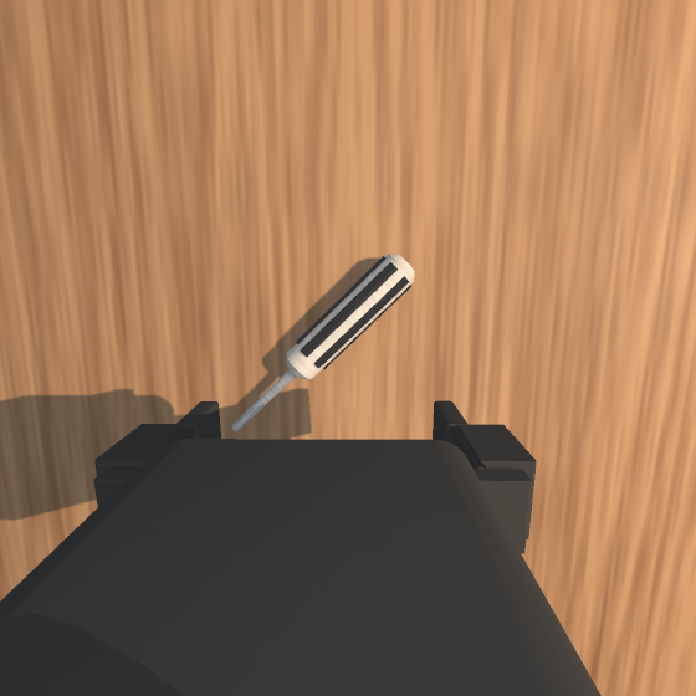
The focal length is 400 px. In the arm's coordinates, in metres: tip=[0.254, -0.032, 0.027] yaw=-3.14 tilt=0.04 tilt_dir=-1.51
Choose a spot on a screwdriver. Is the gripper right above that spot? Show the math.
Screwdriver: at (341, 326)
Where the gripper would land: (334, 387)
Offset right in the picture ≈ 0.004 m
Offset up in the picture ≈ 0.032 m
Picture right, in the arm's axes = (cos(yaw), sin(yaw)) = (cos(-3.14), sin(-3.14)) = (-1.000, -0.002)
Picture up, in the arm's axes = (-sin(yaw), cos(yaw)) = (0.002, -1.000)
Move = offset right × picture right + offset up × picture up = 0.004 × (-1.000, -0.002) + 0.032 × (0.002, -1.000) = (-0.004, -0.032) m
Target = tip + move = (0.254, -0.032) + (-0.004, -0.032) = (0.250, -0.064) m
Distance to move = √((-0.004)² + (-0.032)²) = 0.032 m
Lined up (within 0.02 m)? 0.032 ≥ 0.02, so no
